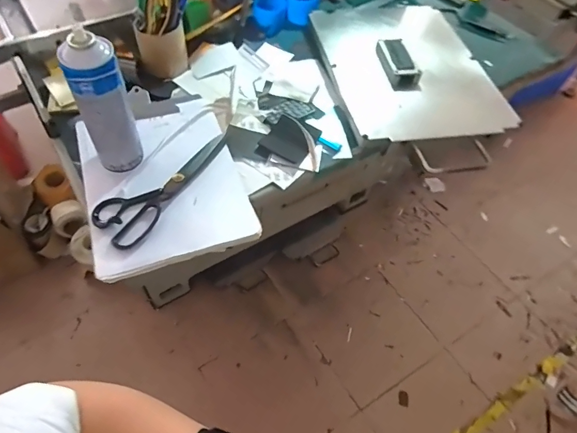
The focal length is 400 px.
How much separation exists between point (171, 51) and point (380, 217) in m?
1.247

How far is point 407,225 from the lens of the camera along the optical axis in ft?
5.752

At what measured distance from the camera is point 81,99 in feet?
1.603

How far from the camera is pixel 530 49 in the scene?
90.3 cm

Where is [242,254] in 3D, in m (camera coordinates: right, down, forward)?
(-0.182, 0.146, 1.520)

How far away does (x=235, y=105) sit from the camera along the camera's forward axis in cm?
69.1

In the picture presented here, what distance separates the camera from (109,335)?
1390 millimetres

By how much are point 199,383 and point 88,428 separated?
110.2 centimetres

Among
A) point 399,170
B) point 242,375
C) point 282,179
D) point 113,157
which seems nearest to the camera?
point 113,157

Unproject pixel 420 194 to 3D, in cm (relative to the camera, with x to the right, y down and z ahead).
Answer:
(57.9, -9.5, 183.8)

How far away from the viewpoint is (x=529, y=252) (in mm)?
1713

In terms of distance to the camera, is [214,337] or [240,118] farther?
[214,337]

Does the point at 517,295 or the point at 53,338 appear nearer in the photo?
the point at 53,338

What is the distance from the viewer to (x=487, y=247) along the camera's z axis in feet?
5.625

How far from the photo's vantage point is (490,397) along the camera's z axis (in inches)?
54.08

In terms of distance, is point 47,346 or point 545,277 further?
point 545,277

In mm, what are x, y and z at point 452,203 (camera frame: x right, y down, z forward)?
(729, -56, 1861)

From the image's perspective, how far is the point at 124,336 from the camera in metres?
1.394

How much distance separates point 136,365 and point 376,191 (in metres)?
1.213

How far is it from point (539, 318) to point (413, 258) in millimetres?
490

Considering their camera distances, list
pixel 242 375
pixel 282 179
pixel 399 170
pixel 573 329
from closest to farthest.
1. pixel 282 179
2. pixel 242 375
3. pixel 573 329
4. pixel 399 170

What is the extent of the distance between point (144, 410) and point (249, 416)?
1.072 m

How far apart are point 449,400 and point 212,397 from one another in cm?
79.6
